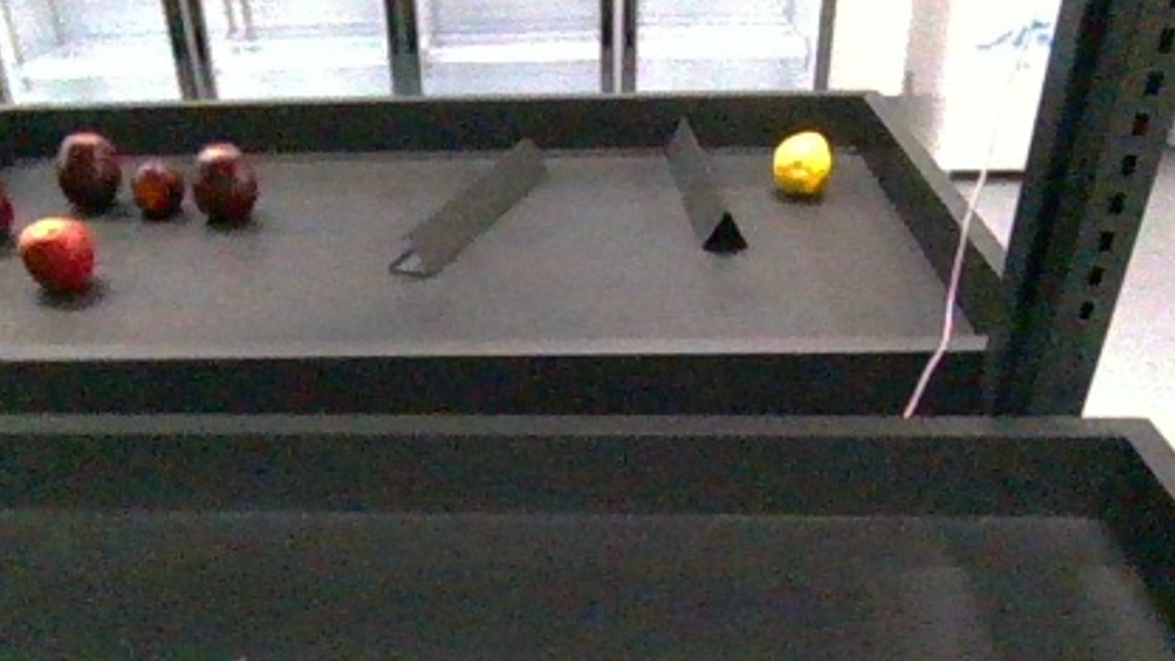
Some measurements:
Query: Quick check: width of the apple at (57, 247)? Measure in meters. Digits only.
Result: 0.07
Query: distance camera the apple at (57, 247)
Measure in meters. Digits only.
Result: 1.17
Query: What's the z-distance of the lemon at (803, 156) from the camera? Measure in meters. Digits only.
Result: 1.37
